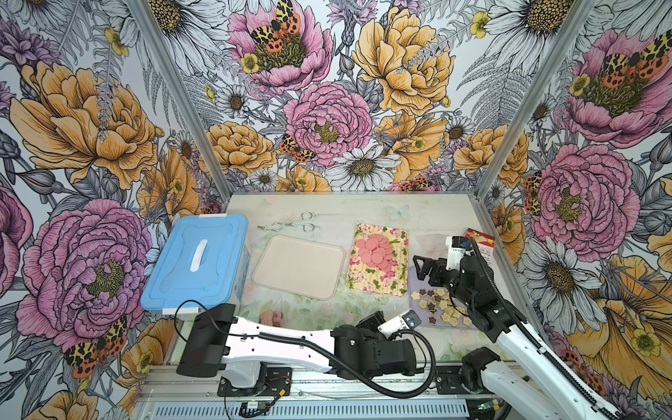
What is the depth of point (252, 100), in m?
0.944
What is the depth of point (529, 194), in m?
0.961
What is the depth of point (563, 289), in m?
0.818
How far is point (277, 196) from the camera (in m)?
1.258
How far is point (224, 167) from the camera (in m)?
1.162
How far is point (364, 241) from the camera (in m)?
1.058
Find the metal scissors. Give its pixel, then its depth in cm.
(305, 217), 115.6 cm
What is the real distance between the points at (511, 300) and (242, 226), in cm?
95.0
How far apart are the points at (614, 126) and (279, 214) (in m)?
1.097
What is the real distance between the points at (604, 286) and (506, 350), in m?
0.392
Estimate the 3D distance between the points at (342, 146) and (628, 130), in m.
0.830
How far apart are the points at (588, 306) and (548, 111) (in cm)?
60.7
